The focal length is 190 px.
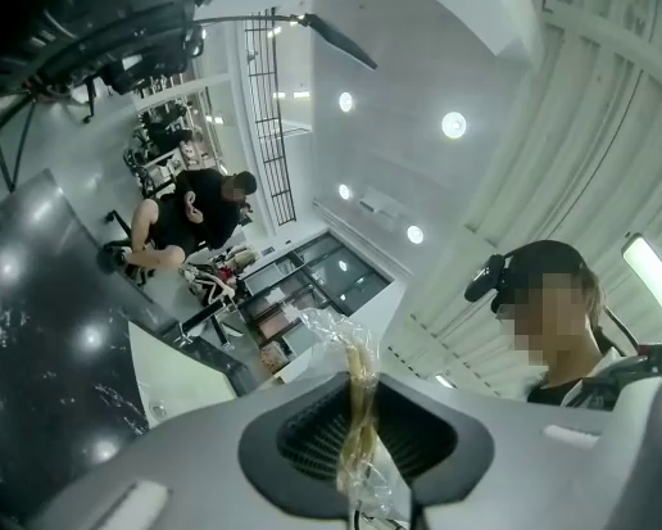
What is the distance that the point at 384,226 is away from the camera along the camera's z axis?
6.507 m

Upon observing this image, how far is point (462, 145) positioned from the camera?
10.570 ft

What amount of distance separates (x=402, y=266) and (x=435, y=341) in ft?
11.803

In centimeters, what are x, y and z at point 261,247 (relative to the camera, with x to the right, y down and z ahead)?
(-269.1, -70.1, 737.9)

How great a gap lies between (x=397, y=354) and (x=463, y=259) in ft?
11.934

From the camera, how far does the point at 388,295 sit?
582.8 centimetres

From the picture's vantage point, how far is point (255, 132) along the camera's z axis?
5231 mm

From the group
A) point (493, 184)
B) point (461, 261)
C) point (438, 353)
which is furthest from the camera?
point (438, 353)

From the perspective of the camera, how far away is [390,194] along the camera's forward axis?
18.787 feet

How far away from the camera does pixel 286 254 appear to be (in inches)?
300.77

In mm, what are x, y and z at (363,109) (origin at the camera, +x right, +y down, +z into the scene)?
(820, -4602, 4849)

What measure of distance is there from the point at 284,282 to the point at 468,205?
20.761ft

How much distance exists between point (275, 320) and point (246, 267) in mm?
2246

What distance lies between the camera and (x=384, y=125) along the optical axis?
4.666 meters

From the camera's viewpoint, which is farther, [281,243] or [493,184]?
[281,243]

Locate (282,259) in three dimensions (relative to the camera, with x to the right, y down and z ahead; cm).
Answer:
(-186.6, -20.6, 750.9)

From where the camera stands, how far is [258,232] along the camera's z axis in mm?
7796

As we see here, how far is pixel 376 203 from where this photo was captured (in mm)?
5878

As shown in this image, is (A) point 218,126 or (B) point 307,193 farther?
(B) point 307,193

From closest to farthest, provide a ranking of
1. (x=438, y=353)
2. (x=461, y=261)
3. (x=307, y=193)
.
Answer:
(x=461, y=261) < (x=438, y=353) < (x=307, y=193)

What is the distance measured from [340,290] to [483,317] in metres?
4.927

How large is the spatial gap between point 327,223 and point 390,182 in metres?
3.355
